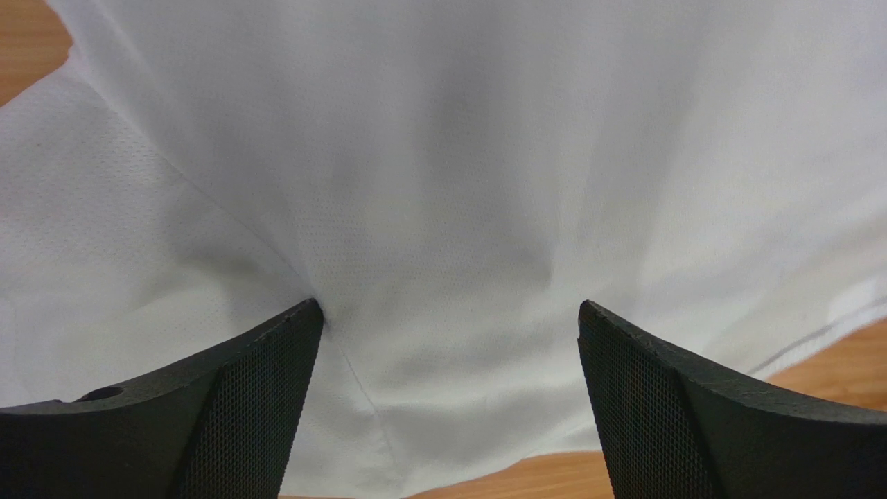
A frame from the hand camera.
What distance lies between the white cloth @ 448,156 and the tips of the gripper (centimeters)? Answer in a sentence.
That's about 5.0 centimeters.

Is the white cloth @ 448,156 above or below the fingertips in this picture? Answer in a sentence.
The white cloth @ 448,156 appears above the fingertips in the picture.

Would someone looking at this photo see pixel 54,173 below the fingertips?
No.

